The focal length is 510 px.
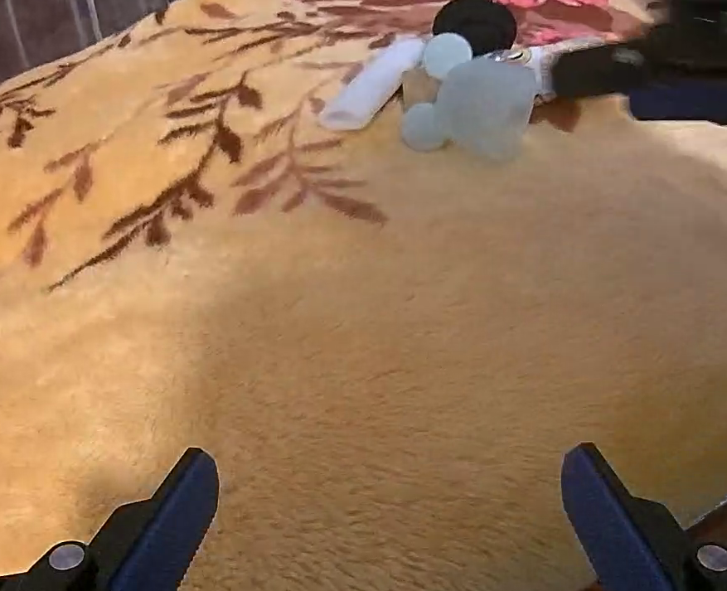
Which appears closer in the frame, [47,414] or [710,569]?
[710,569]

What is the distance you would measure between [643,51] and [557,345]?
4.00 inches

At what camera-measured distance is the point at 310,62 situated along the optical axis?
400 mm

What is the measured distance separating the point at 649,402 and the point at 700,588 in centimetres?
9.1

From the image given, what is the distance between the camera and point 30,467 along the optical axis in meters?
0.14

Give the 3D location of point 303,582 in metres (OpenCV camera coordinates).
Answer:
(-0.017, 0.076, 0.120)

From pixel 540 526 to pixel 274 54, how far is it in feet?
1.41

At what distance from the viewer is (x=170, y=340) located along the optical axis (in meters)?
0.18

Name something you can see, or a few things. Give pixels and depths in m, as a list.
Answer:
- cup [484,103]: 0.265 m

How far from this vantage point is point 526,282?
0.599 ft

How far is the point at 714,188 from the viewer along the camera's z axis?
0.24 m

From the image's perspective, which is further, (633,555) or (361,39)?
(361,39)

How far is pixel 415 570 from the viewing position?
12.1 centimetres

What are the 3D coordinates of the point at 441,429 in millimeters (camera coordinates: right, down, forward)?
(22, 39, 142)

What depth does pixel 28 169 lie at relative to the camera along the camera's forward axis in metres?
0.31

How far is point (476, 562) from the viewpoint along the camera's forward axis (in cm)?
12.2

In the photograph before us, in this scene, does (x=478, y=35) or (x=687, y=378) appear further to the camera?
(x=478, y=35)

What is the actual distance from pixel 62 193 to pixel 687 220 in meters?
0.36
